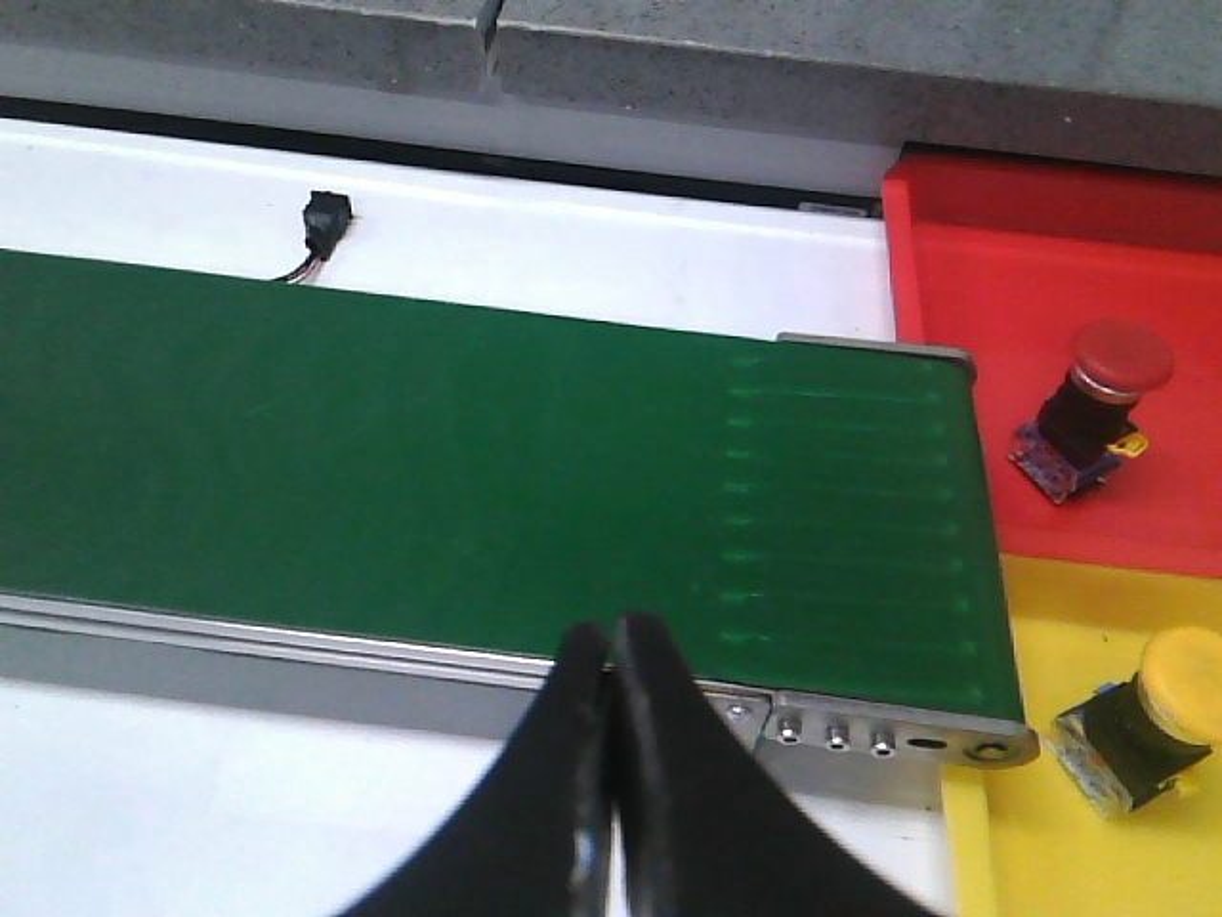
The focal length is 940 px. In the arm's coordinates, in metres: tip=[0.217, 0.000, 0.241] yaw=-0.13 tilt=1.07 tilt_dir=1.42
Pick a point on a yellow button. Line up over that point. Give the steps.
Yellow button: at (1180, 660)
Going straight down, the gripper lands: below the image
Error right in the image ≈ 0.179 m
Error up in the image ≈ 0.085 m
Image right, in the arm's axes = (cos(yaw), sin(yaw)) = (cos(-0.13), sin(-0.13)) = (0.992, -0.130)
Image up, in the arm's axes = (-sin(yaw), cos(yaw)) = (0.130, 0.992)
Move = error right × image right + error up × image up = 0.179 × (0.992, -0.130) + 0.085 × (0.130, 0.992) = (0.189, 0.061) m
Target = tip + move = (0.217, 0.000) + (0.189, 0.061) = (0.406, 0.061) m
Length of the move = √(0.189² + 0.061²) = 0.199 m
Lined up before the move (within 0.02 m)? 0.199 ≥ 0.02, so no
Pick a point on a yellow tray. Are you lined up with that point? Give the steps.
Yellow tray: at (1033, 849)
Going straight down, the gripper lands: below the image
Error right in the image ≈ 0.150 m
Error up in the image ≈ 0.052 m
Image right, in the arm's axes = (cos(yaw), sin(yaw)) = (cos(-0.13), sin(-0.13)) = (0.992, -0.130)
Image up, in the arm's axes = (-sin(yaw), cos(yaw)) = (0.130, 0.992)
Move = error right × image right + error up × image up = 0.150 × (0.992, -0.130) + 0.052 × (0.130, 0.992) = (0.156, 0.032) m
Target = tip + move = (0.217, 0.000) + (0.156, 0.032) = (0.373, 0.032) m
Length of the move = √(0.156² + 0.032²) = 0.159 m
Lined up (within 0.02 m)? 0.159 ≥ 0.02, so no
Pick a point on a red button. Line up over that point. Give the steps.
Red button: at (1117, 354)
Going straight down, the gripper lands: below the image
Error right in the image ≈ 0.200 m
Error up in the image ≈ 0.211 m
Image right, in the arm's axes = (cos(yaw), sin(yaw)) = (cos(-0.13), sin(-0.13)) = (0.992, -0.130)
Image up, in the arm's axes = (-sin(yaw), cos(yaw)) = (0.130, 0.992)
Move = error right × image right + error up × image up = 0.200 × (0.992, -0.130) + 0.211 × (0.130, 0.992) = (0.226, 0.183) m
Target = tip + move = (0.217, 0.000) + (0.226, 0.183) = (0.443, 0.183) m
Length of the move = √(0.226² + 0.183²) = 0.291 m
Lined up before the move (within 0.02 m)? 0.291 ≥ 0.02, so no
